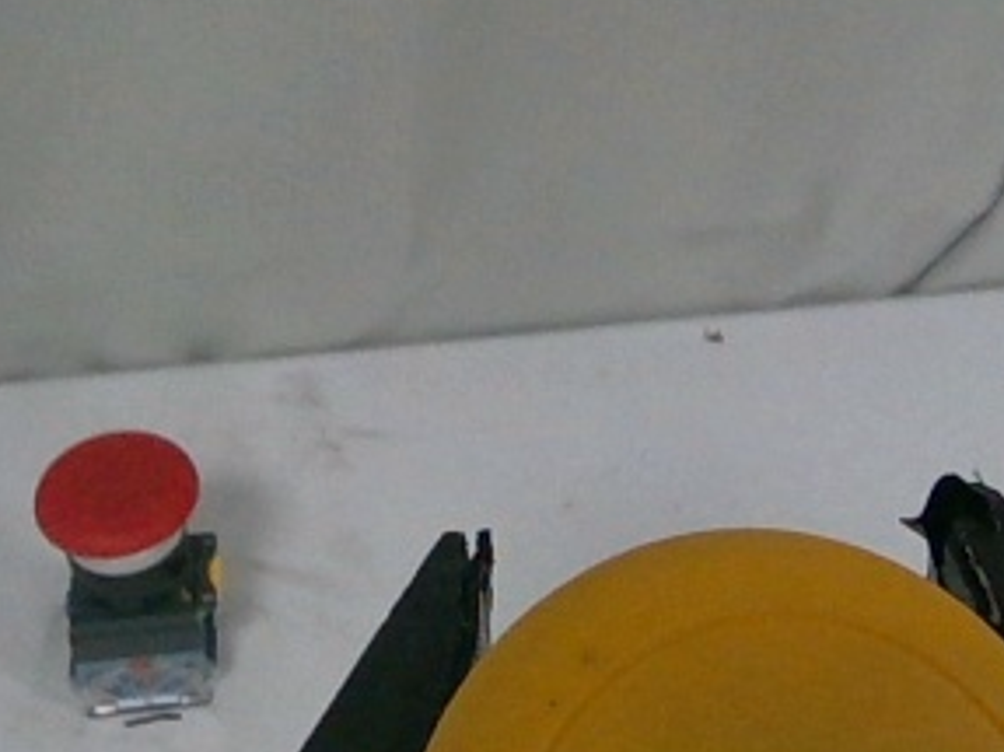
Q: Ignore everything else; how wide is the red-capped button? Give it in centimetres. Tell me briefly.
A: The red-capped button is roughly 3.7 centimeters across.
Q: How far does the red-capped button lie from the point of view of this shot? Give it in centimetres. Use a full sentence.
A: The distance from the camera to the red-capped button comes out to 32.7 centimeters.
